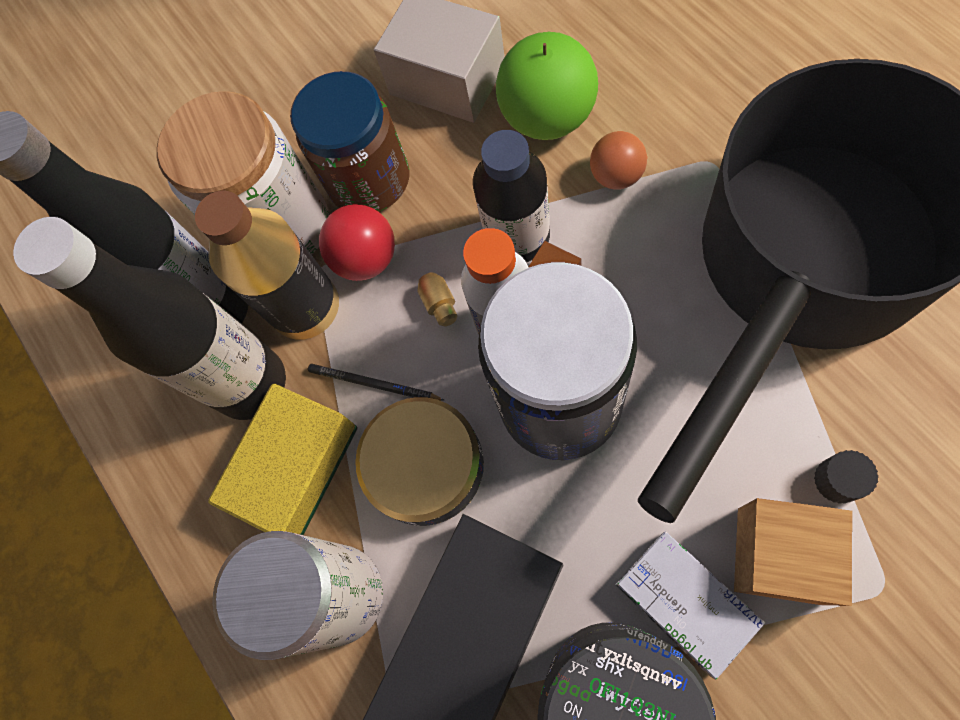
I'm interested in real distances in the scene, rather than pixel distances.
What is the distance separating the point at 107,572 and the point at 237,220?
49.24 inches

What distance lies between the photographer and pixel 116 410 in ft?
1.871

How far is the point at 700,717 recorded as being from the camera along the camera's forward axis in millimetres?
332

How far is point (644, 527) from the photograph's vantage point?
49.6cm

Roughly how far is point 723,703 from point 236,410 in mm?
379

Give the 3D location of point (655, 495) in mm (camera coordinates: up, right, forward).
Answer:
(-70, 91, 381)

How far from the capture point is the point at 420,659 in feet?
1.469

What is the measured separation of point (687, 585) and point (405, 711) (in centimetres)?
18.8

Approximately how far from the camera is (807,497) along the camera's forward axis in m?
0.489

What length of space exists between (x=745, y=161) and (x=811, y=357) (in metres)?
0.156

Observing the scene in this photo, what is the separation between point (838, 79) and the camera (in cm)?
49.2

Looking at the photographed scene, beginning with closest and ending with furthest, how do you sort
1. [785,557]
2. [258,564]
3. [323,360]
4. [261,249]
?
[258,564], [785,557], [261,249], [323,360]

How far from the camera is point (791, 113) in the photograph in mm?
521

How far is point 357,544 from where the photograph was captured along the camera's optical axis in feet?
1.694

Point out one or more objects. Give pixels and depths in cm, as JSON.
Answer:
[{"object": "can", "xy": [294, 595], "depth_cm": 38.9}, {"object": "plug", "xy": [437, 298], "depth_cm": 54.1}]

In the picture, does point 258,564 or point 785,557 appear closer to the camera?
point 258,564

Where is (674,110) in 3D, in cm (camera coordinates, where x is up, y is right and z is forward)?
(20.1, 15.7, 59.3)
